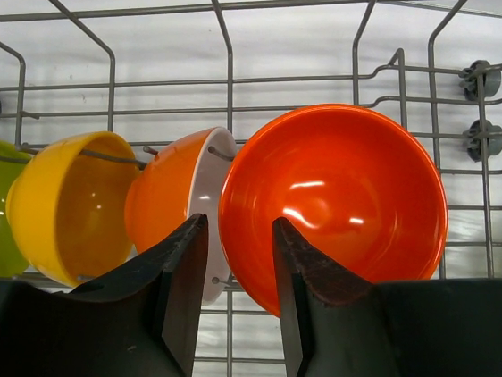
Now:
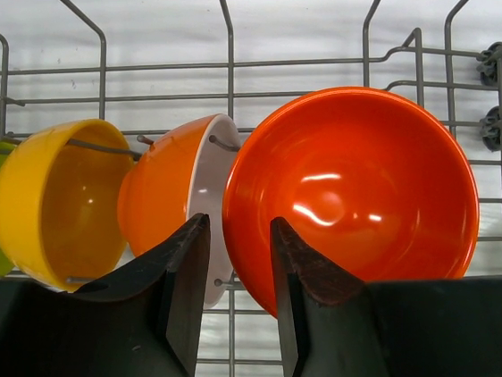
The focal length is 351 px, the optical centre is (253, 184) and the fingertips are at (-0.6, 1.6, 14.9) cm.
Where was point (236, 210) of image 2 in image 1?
[231, 213]
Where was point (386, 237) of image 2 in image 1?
[367, 238]
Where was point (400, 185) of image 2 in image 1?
[380, 192]
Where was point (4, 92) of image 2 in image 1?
[21, 106]
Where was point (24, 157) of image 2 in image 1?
[41, 166]
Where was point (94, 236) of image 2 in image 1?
[102, 239]
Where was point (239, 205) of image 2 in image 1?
[234, 209]
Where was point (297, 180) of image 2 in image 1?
[287, 187]
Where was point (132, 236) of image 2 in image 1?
[138, 238]
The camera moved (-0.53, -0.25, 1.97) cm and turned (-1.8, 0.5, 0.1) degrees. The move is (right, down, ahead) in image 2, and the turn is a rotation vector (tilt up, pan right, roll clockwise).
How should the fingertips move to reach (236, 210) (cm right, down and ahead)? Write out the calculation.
In image 1: (231, 213)
Lens distortion: small
Corrected for the turn = (231, 213) rotated by (1.8, -0.5, -0.1) degrees = (228, 202)
Parallax in x = 228 - 236 = -8 px, too small to triangulate
Estimated depth ≈ 15.0 cm
Right of the camera = (x - centre x) × depth / focal length = (236 - 253) × 15.0 / 351 = -0.7 cm
Down from the camera = (y - centre y) × depth / focal length = (210 - 184) × 15.0 / 351 = 1.1 cm
Offset = (right, down, depth) - fingertips = (-0.7, 1.1, 15.0) - (-0.6, 1.6, 14.9) = (-0.1, -0.5, 0.1) cm
Between the fingers? yes
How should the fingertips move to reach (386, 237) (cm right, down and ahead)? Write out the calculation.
In image 1: (367, 238)
Lens distortion: small
Corrected for the turn = (367, 238) rotated by (1.8, -0.5, -0.1) degrees = (363, 226)
Parallax in x = 363 - 386 = -23 px
Pixels from centre = 363 - 253 = 110 px
Depth = (focal length × move right - pixels from centre × move ahead) / parallax = (351 × (-0.53) - 110 × 1.97) / (-23) = (-186.03 - 216.7) / (-23) = -402.73 / (-23) = 17.5 cm
Right of the camera = (x - centre x) × depth / focal length = (386 - 253) × 17.5 / 351 = 6.6 cm
Down from the camera = (y - centre y) × depth / focal length = (237 - 184) × 17.5 / 351 = 2.6 cm
Offset = (right, down, depth) - fingertips = (6.6, 2.6, 17.5) - (-0.6, 1.6, 14.9) = (7.2, 1.0, 2.6) cm
Between the fingers? no
